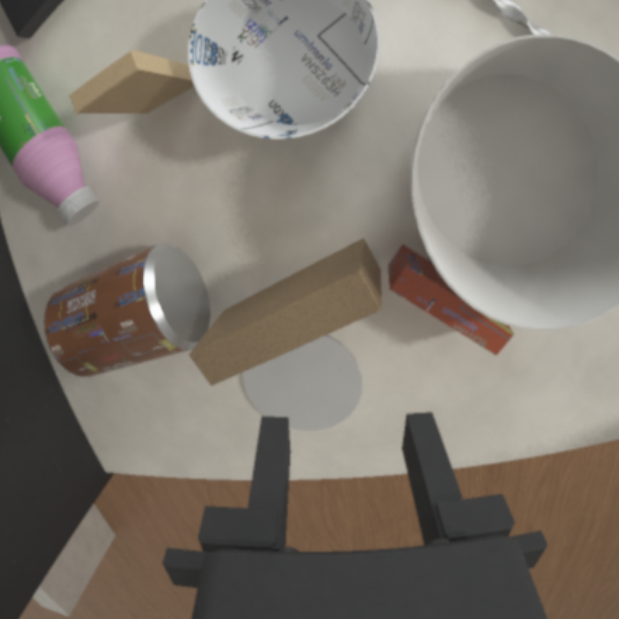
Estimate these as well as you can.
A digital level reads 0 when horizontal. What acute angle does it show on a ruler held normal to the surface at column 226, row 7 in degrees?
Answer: Roughly 7°
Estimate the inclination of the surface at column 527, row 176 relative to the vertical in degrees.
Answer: Roughly 90°
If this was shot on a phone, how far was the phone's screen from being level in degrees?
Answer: Roughly 25°
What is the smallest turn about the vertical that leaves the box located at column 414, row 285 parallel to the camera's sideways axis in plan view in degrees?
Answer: Roughly 29°
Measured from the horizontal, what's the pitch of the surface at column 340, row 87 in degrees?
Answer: Roughly 0°
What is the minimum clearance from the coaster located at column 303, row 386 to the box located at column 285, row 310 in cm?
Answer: Roughly 0.8 centimeters
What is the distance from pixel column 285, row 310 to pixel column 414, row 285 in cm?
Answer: Roughly 7.5 centimeters
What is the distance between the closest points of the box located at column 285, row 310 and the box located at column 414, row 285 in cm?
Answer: Roughly 0.5 centimeters
